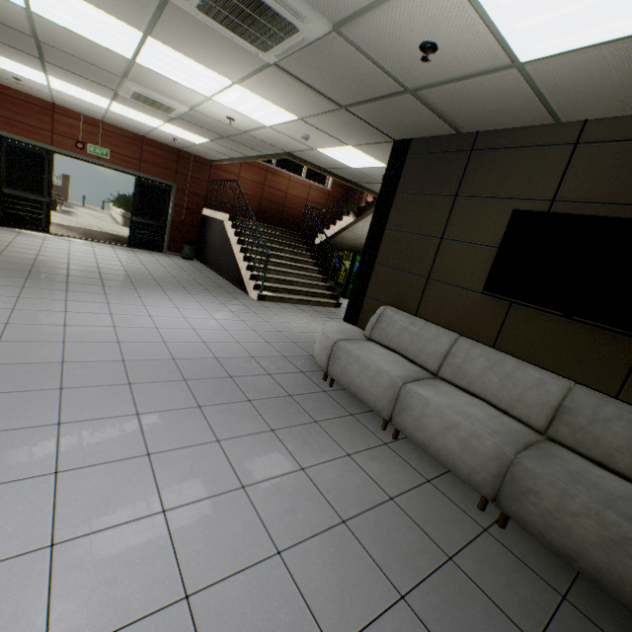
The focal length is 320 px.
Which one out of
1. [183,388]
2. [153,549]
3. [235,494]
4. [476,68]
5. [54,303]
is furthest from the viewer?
[54,303]

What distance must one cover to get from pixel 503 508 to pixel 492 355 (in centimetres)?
137

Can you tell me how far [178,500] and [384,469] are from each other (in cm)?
164

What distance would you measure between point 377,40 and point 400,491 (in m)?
3.54

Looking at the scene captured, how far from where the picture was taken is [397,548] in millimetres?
1998

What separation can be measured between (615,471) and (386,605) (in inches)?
78.3

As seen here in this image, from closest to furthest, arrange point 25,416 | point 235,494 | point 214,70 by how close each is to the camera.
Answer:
1. point 235,494
2. point 25,416
3. point 214,70

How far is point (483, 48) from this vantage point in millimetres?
2260

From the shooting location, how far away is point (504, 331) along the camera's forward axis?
3229 millimetres

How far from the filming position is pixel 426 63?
102 inches

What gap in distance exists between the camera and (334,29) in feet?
8.16

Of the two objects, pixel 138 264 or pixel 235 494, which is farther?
pixel 138 264

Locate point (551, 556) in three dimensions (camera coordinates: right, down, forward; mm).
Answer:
(1680, 1715, 2254)

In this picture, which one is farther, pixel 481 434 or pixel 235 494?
pixel 481 434

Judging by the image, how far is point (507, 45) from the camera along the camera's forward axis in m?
2.19

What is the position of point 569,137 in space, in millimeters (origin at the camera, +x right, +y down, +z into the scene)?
(2317, -1630, 2891)

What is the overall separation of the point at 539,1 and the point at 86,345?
4.63m

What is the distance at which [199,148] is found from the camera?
29.0 ft

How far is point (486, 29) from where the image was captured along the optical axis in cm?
208

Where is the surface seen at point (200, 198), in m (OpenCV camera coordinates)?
(-3.88, -3.94, 10.65)

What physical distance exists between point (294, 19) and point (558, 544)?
13.6 ft

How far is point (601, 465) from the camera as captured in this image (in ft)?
7.86

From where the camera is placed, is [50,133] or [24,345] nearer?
[24,345]
